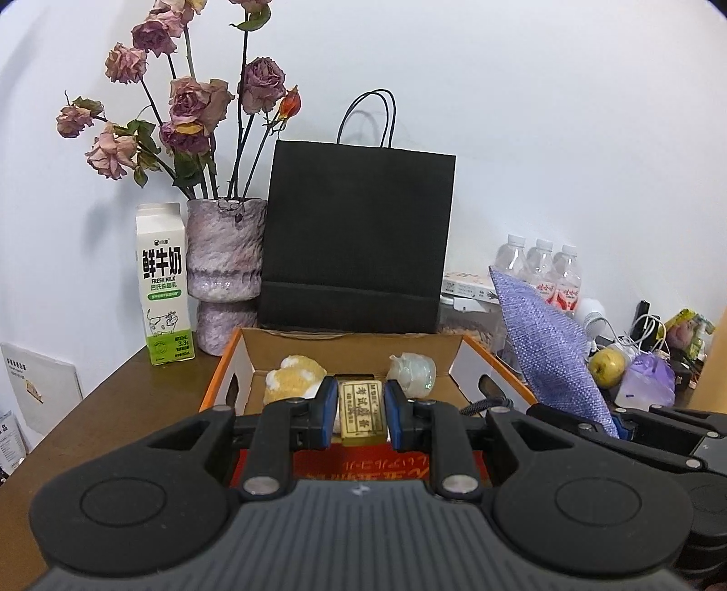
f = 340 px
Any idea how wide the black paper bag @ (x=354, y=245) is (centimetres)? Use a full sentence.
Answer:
Width-wise, the black paper bag @ (x=354, y=245) comes in at 25 centimetres.
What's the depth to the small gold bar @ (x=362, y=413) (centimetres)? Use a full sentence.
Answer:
Relative to the camera, the small gold bar @ (x=362, y=413) sits at a depth of 12 centimetres.
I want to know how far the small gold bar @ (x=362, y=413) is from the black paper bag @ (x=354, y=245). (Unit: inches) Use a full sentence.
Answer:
From the small gold bar @ (x=362, y=413) to the black paper bag @ (x=354, y=245) it is 14 inches.
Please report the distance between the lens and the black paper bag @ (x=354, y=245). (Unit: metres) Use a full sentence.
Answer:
Measured from the camera, the black paper bag @ (x=354, y=245) is 0.46 metres away.
